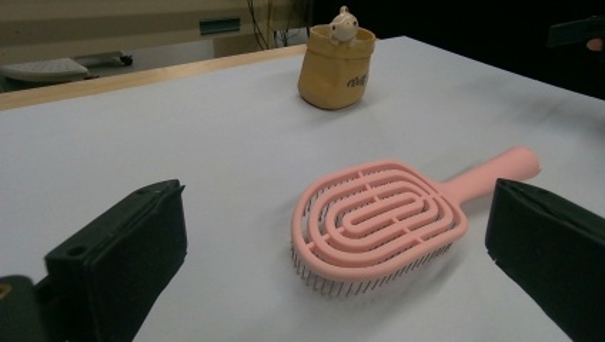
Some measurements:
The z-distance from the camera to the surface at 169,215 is 7.8 cm.
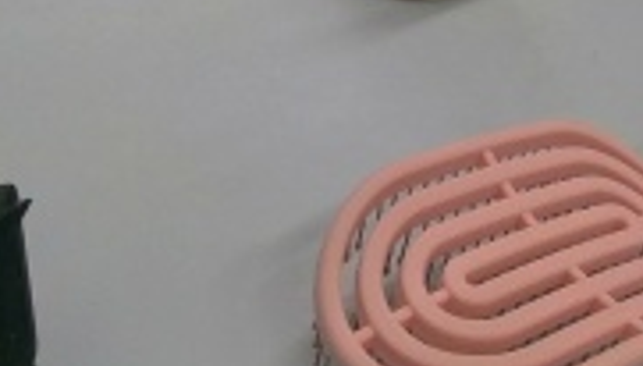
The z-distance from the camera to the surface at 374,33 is 32.7 cm.
